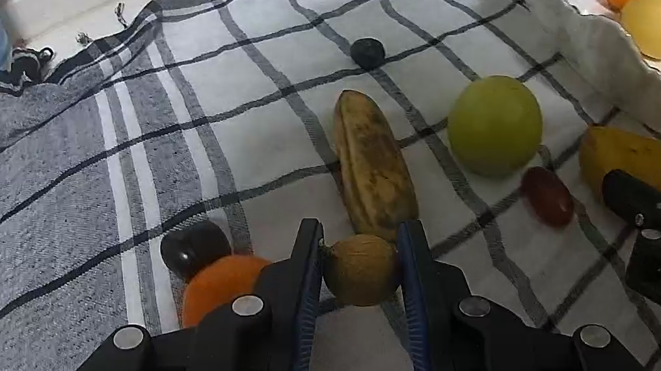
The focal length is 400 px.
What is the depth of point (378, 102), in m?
0.228
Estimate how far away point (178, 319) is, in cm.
14.2
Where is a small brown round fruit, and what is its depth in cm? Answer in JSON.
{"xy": [362, 269], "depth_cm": 10.3}
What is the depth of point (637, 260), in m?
0.105
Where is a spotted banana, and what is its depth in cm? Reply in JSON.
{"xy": [375, 173], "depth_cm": 16.6}
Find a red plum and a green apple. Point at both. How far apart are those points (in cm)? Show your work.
Red plum: at (548, 196), depth ≈ 17.4 cm
Green apple: at (494, 126), depth ≈ 17.5 cm
Gap in the image plane ≈ 4.4 cm
Depth gap = 17.5 - 17.4 = 0.1 cm
Distance = sqrt(gap in the image plane^2 + depth gap^2) = sqrt(4.4^2 + 0.1^2) = 4.4 cm
